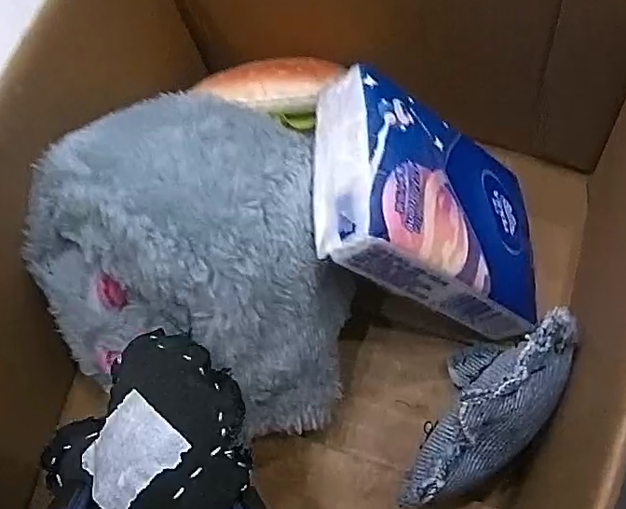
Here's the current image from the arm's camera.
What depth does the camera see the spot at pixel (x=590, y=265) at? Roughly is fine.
Looking through the camera, the spot at pixel (x=590, y=265) is about 188 mm away.

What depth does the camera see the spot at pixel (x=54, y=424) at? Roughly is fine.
Looking through the camera, the spot at pixel (x=54, y=424) is about 208 mm away.

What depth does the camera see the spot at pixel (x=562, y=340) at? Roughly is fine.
Looking through the camera, the spot at pixel (x=562, y=340) is about 155 mm away.

